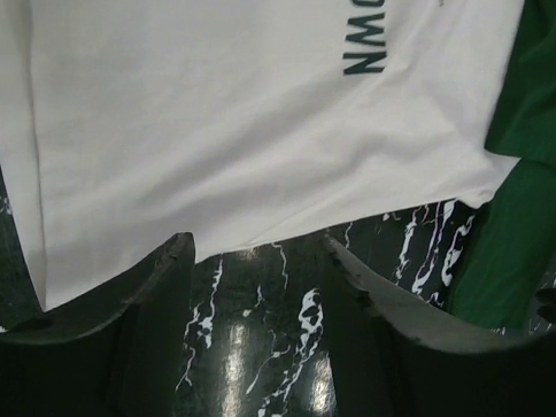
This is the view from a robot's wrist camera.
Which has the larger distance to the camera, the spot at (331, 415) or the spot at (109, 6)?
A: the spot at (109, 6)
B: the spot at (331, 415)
B: the spot at (331, 415)
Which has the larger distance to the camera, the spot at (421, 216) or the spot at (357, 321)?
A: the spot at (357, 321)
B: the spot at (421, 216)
B: the spot at (421, 216)
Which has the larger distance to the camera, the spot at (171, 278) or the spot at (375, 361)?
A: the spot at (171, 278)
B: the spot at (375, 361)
A: the spot at (171, 278)
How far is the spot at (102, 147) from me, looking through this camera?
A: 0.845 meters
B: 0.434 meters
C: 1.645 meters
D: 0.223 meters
D: 0.223 meters
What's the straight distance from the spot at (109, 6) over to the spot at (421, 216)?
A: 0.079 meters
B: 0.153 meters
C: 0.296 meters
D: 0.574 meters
C: 0.296 meters
